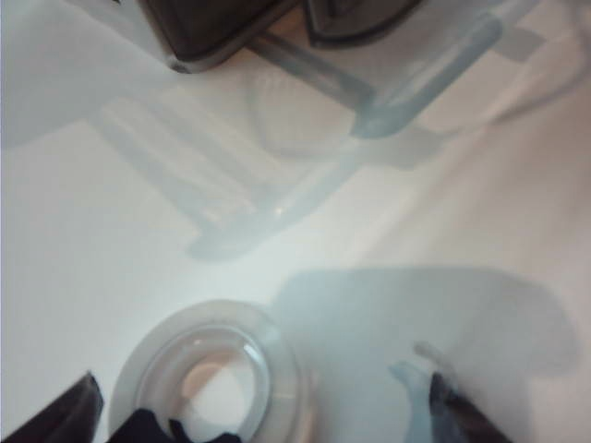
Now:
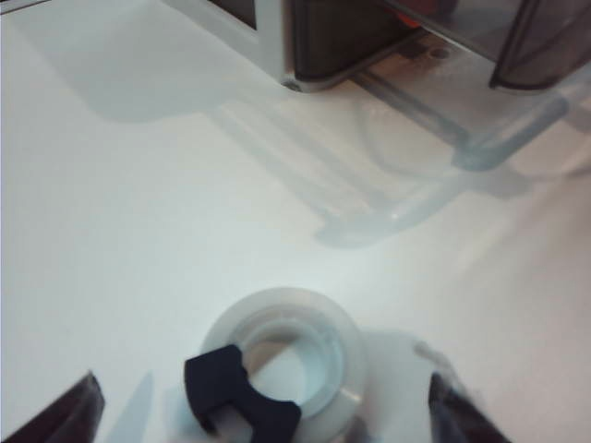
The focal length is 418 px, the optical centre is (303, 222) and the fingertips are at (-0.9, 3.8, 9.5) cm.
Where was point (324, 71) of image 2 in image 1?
[208, 45]
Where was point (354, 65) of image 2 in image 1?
[243, 29]
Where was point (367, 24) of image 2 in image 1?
out of view
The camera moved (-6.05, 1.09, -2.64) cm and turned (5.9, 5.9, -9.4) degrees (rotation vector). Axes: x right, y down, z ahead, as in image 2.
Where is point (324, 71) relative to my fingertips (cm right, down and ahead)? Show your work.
Same point in image 1: (208, 45)
Lens distortion: small
Without the rotation = (208, 45) rotated by (-5.9, -5.9, 9.4) degrees = (193, 74)
Shift in x = 193 - 324 = -131 px
Pixels from centre = 193 - 303 = -110 px
Depth = (focal length × move right - pixels from centre × move ahead) / shift = (418 × (-6.05) - (-110) × (-2.64)) / (-131) = (-2528.9 - 290.4) / (-131) = -2819.3 / (-131) = 21.5 cm
Right of the camera = (x - centre x) × depth / focal length = (324 - 303) × 21.5 / 418 = 1.1 cm
Down from the camera = (y - centre y) × depth / focal length = (71 - 222) × 21.5 / 418 = -7.8 cm
From the fingertips = (right, down, depth) - fingertips = (1.1, -7.8, 21.5) - (-0.9, 3.8, 9.5) = (2.0, -11.6, 12.0) cm
Between the fingers? no
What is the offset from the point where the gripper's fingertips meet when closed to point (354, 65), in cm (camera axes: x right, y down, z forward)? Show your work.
Same point in image 1: (243, 29)
Lens distortion: small
Without the rotation = (243, 29) rotated by (-5.9, -5.9, 9.4) degrees = (230, 66)
Shift in x = 230 - 354 = -124 px
Pixels from centre = 230 - 303 = -73 px
Depth = (focal length × move right - pixels from centre × move ahead) / shift = (418 × (-6.05) - (-73) × (-2.64)) / (-124) = (-2528.9 - 192.72) / (-124) = -2721.62 / (-124) = 21.9 cm
Right of the camera = (x - centre x) × depth / focal length = (354 - 303) × 21.9 / 418 = 2.7 cm
Down from the camera = (y - centre y) × depth / focal length = (65 - 222) × 21.9 / 418 = -8.2 cm
From the fingertips = (right, down, depth) - fingertips = (2.7, -8.2, 21.9) - (-0.9, 3.8, 9.5) = (3.6, -12.0, 12.4) cm
Between the fingers? no
